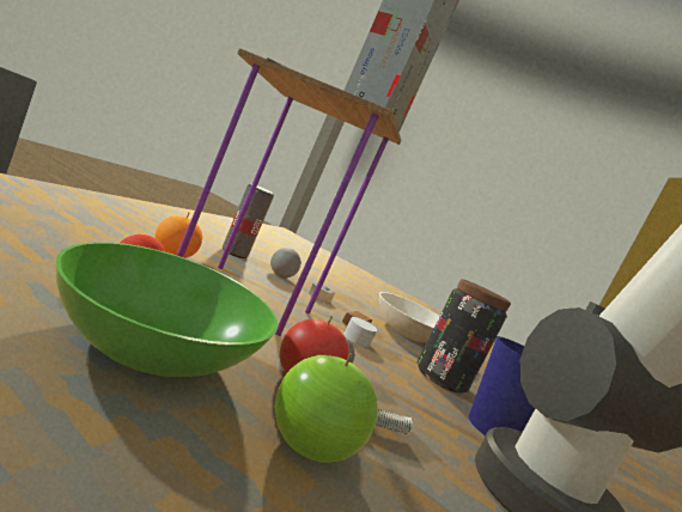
The box at (405,35) appears at a camera distance of 21.4 in.
The picture puts the spot at pixel (540,383) at a depth of 16.1 in.
The distance from the camera to the bowl at (403,321) is 29.8 in.
The jar at (463,336) and the cylinder at (360,331) are 5.6 in apart.
The spot at pixel (304,382) sits 12.6 in from the camera.
Seen from the camera, the cylinder at (360,331) lies further off than the spot at pixel (503,413) by about 4.8 in.
